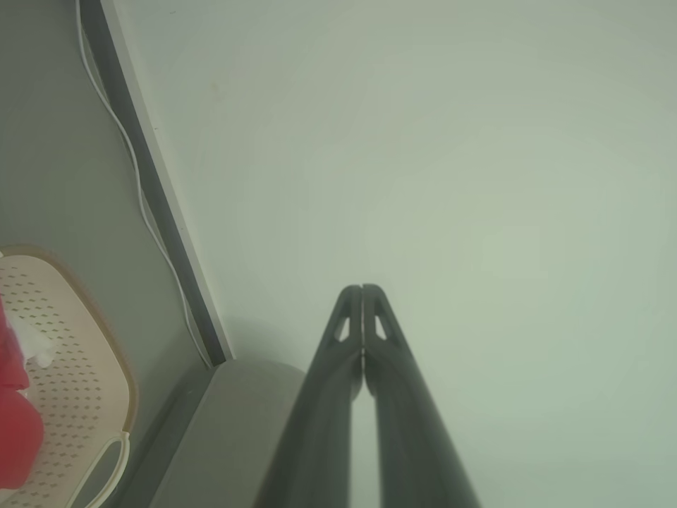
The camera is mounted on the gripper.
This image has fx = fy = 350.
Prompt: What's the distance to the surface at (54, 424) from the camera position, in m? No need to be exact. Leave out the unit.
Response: 0.47

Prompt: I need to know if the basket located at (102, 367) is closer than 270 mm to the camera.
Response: No.

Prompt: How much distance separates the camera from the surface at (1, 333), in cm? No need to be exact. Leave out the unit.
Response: 38

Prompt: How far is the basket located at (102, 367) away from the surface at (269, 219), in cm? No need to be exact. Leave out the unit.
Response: 41

